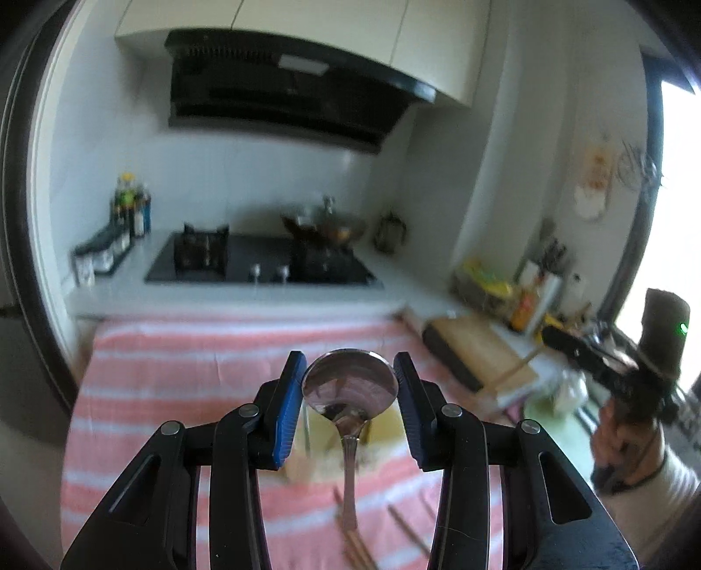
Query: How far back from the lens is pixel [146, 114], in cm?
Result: About 67.3cm
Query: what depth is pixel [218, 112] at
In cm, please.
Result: About 73.8cm
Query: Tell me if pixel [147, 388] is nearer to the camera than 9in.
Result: No
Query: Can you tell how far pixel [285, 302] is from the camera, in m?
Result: About 0.688m
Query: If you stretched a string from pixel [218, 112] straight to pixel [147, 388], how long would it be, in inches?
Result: About 35.6in
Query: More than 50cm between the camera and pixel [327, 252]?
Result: Yes
